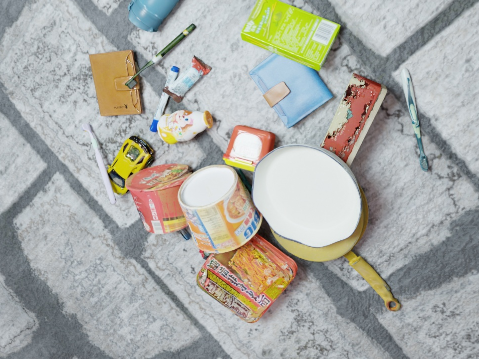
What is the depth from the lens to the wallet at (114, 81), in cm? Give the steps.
Edges: (111, 51), (121, 114)
Actual size across the line of sight ≈ 13.4 cm
Apparent size = √((121 - 111)² + (114 - 51)²) = 64 px
Focal length ≈ 460 px
Depth = focal length · actual size / apparent size = 460 · 13.4 / 64 = 96.3 cm
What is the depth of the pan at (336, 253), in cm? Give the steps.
Edges: (272, 230), (400, 307)
Actual size across the line of sight ≈ 29.5 cm
Apparent size = √((400 - 272)² + (307 - 230)²) = 149 px
Depth = focal length · actual size / apparent size = 460 · 29.5 / 149 = 91.1 cm
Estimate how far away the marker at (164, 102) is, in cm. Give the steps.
Edges: (176, 66), (151, 131)
Actual size across the line of sight ≈ 14.4 cm
Apparent size = √((176 - 151)² + (131 - 66)²) = 70 px
Depth = focal length · actual size / apparent size = 460 · 14.4 / 70 = 94.6 cm
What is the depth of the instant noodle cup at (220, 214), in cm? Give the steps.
Edges: (195, 171), (238, 248)
Actual size across the line of sight ≈ 17.0 cm
Apparent size = √((238 - 195)² + (248 - 171)²) = 88 px
Depth = focal length · actual size / apparent size = 460 · 17.0 / 88 = 88.9 cm
